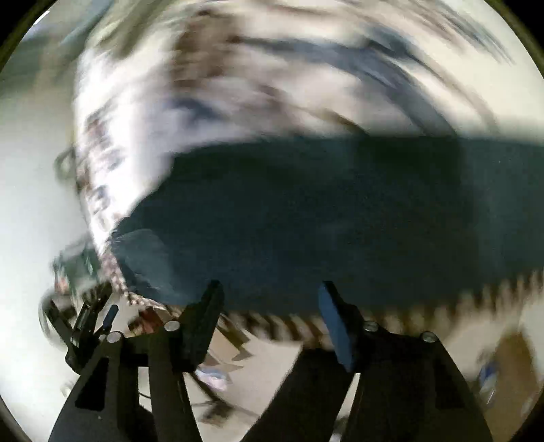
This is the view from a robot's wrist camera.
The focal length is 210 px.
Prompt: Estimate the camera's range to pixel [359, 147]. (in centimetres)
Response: 14.8 centimetres.

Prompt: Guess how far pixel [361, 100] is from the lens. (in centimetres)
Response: 13.1 centimetres.

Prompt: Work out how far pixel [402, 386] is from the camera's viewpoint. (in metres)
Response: 0.042 metres.

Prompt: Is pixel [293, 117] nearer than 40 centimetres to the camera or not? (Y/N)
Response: Y.

